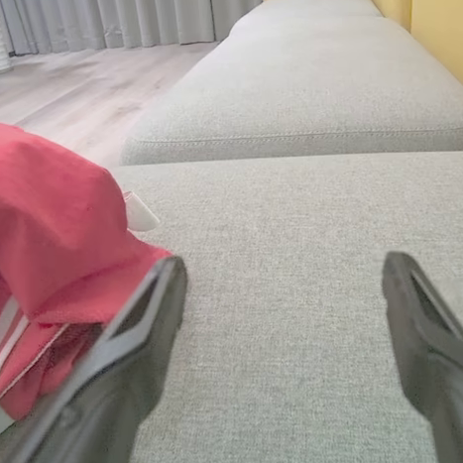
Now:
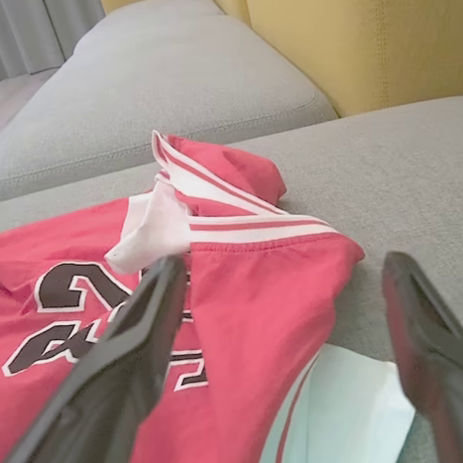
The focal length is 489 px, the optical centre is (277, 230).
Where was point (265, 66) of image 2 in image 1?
[430, 78]
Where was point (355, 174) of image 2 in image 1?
out of view
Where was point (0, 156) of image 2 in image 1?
[162, 118]
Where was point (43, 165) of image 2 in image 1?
[200, 135]
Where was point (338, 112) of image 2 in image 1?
out of view
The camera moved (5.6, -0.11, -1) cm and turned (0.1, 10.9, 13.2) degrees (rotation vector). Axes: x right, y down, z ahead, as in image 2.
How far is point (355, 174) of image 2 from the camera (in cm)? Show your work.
Same point in image 1: out of view, so can't triangulate
Depth ~ 37.7 cm
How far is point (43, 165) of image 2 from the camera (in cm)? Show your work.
Same point in image 1: (200, 135)
Lens distortion: small
Corrected for the turn = (200, 135) rotated by (-0.1, -10.9, -13.2) degrees = (80, 163)
Shift in x = 80 - 43 = 37 px
Pixels from centre = 80 - 277 = -197 px
Depth = (focal length * move right - pixels from centre * move ahead) / shift = (489 * 5.6 - (-197) * (-1)) / 37 = (2738.4 - 197) / 37 = 2541.4 / 37 = 68.7 cm
